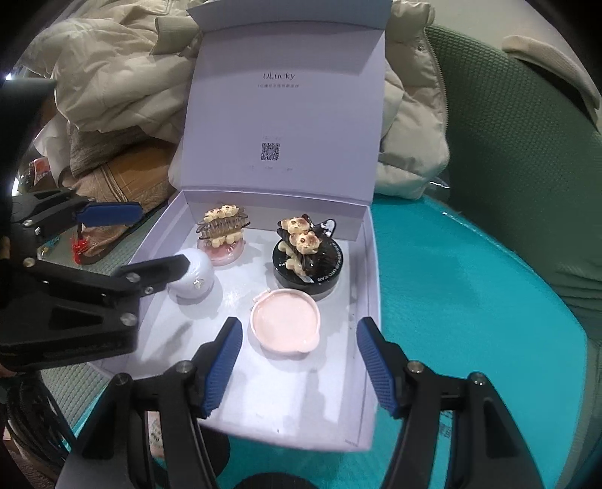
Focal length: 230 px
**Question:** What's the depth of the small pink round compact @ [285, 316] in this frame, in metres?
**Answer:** 0.192 m

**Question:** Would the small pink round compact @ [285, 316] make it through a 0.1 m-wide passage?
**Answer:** yes

